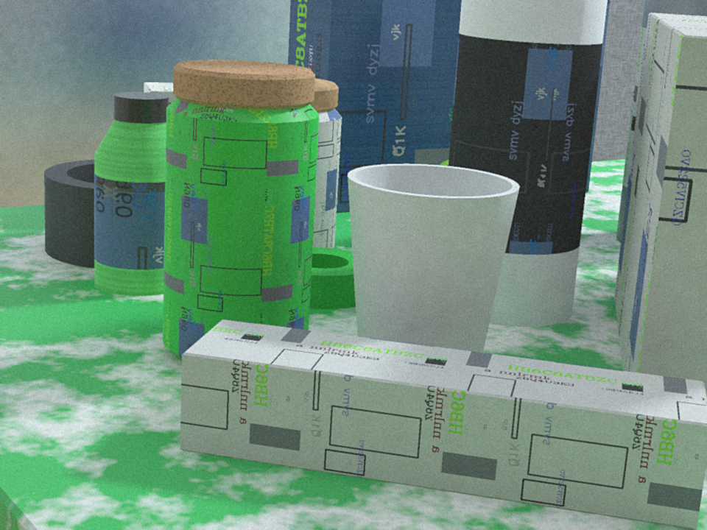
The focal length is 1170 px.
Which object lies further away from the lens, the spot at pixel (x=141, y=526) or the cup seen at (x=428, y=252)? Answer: The cup seen at (x=428, y=252)
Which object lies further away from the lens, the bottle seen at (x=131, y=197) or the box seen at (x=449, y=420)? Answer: The bottle
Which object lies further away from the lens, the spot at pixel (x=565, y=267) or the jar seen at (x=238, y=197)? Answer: The spot at pixel (x=565, y=267)
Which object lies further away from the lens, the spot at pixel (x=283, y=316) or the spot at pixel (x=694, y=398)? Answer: The spot at pixel (x=283, y=316)
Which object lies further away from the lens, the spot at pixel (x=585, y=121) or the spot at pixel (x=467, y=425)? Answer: The spot at pixel (x=585, y=121)
